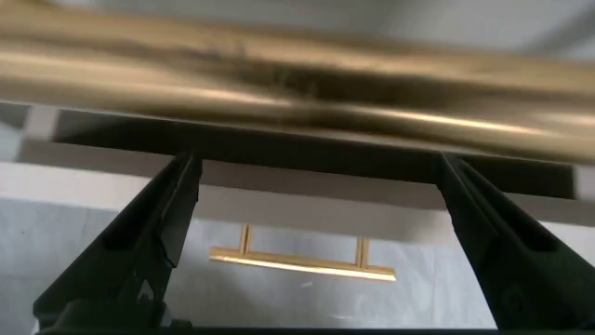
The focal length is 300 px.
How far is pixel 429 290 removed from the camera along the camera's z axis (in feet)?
2.06

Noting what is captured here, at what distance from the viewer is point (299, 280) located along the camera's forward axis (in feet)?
2.09

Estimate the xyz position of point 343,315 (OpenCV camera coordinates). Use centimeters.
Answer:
(9.8, 30.9, 61.9)

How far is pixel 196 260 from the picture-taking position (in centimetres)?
64.7

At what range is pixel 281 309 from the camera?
626mm

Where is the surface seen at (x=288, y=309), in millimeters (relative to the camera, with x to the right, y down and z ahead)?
(-14, 298, 625)

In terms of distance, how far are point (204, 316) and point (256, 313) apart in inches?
4.26

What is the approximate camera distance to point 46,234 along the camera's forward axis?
65.9 centimetres

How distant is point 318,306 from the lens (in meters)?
0.62

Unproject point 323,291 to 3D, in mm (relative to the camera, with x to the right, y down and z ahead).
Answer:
(59, 262, 629)

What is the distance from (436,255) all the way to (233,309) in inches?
17.42

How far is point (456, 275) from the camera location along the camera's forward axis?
633 millimetres

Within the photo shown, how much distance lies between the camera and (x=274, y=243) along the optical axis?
0.66 m

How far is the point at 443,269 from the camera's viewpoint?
636mm
